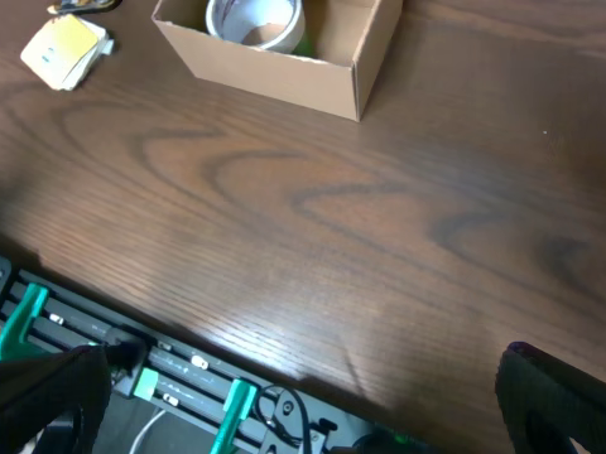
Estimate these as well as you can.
- Which object has the greater depth, point column 553, row 322 or point column 75, row 175? Use a full sentence.
- From the camera's viewpoint, the farther of point column 553, row 322 and point column 75, row 175 is point column 75, row 175.
- Which one's nearer, point column 596, row 332 or point column 438, row 27? Use a full sentence.
- Weighing point column 596, row 332 against point column 438, row 27 for camera distance, the nearer is point column 596, row 332.
- How far is it from point column 553, row 322 over to point column 549, row 238 (millimeters)? Use a full sentence.
- The distance from point column 553, row 322 to point column 549, row 238 is 71 millimetres.
- What is the Euclidean distance between point column 596, row 332 and point column 415, row 116 (millimeters)? Reply in plain English.
- Straight-line distance, point column 596, row 332 to point column 415, row 116: 244 millimetres.
